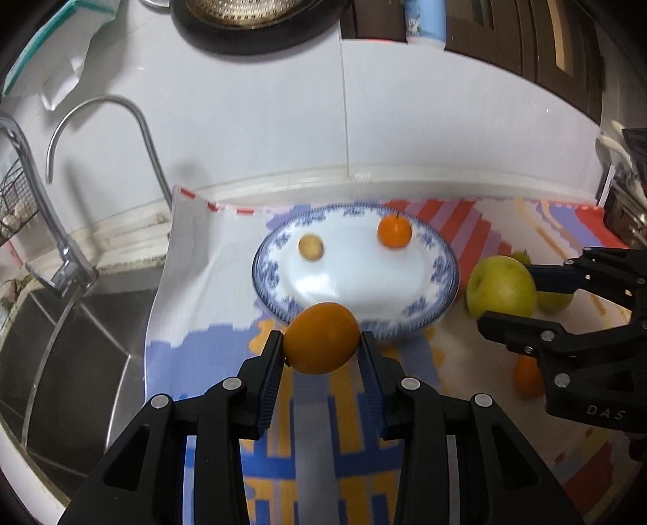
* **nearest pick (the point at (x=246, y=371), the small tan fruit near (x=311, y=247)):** the point at (x=246, y=371)
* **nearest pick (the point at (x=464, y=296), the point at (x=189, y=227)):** the point at (x=464, y=296)
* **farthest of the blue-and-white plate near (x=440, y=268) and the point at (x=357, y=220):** the point at (x=357, y=220)
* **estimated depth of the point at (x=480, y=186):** 0.332 metres
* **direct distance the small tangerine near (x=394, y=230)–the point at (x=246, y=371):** 0.223 metres
